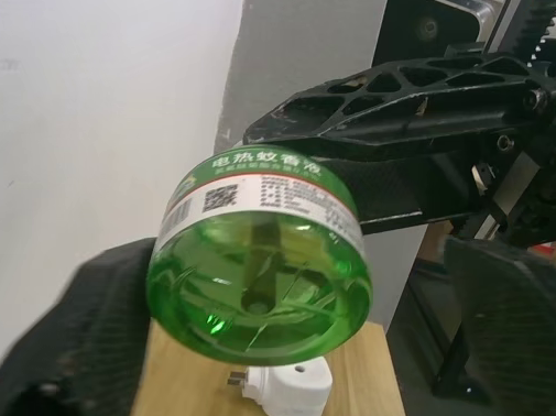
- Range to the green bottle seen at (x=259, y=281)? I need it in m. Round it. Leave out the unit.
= 0.08
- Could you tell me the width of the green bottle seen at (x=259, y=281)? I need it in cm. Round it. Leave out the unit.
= 4
